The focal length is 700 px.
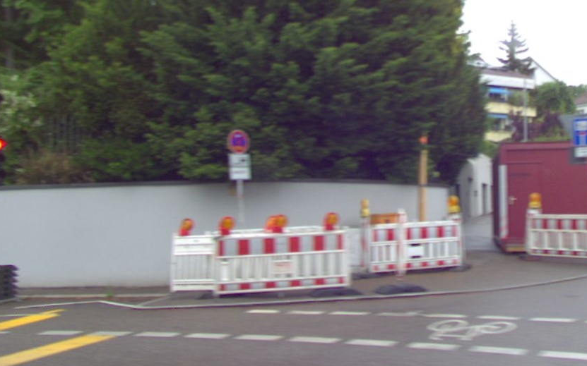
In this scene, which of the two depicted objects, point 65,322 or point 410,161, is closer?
point 65,322

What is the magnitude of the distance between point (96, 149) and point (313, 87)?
4.72 meters

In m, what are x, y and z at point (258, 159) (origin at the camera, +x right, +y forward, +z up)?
(-0.64, 13.88, 0.43)

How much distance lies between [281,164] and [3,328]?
621cm

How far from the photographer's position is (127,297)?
1370 cm

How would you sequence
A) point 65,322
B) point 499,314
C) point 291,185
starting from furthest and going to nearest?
point 291,185
point 65,322
point 499,314

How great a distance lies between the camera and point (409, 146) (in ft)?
49.9

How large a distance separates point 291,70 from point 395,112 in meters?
2.87

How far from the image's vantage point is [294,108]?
45.4 ft

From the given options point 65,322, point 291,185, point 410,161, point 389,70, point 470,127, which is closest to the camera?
point 65,322

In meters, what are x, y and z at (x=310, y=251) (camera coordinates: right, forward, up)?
(0.30, 11.39, -1.07)

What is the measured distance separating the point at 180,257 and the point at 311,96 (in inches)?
166

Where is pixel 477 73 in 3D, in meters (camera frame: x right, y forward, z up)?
(4.64, 17.34, 2.68)

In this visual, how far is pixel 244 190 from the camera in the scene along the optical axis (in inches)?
582

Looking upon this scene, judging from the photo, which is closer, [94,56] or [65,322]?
[65,322]

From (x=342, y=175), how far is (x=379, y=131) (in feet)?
3.99

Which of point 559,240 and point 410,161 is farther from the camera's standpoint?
point 559,240

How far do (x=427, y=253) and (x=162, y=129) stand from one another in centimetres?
601

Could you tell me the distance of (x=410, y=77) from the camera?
14269 millimetres

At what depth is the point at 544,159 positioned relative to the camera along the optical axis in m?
18.5

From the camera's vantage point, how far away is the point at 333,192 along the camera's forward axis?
1500 centimetres

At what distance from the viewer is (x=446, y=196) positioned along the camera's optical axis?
18.2 metres

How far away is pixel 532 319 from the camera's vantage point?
830 cm
